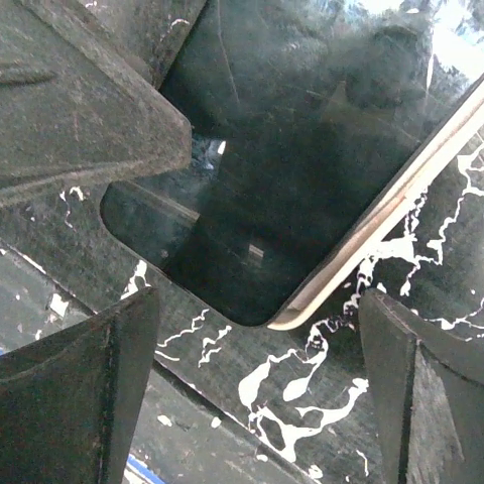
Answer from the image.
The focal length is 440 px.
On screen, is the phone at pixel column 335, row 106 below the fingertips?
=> no
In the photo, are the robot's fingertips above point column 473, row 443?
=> yes
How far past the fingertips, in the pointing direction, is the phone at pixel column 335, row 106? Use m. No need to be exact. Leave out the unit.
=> 0.04
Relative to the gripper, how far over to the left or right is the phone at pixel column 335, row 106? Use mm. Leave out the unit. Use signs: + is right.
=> +25
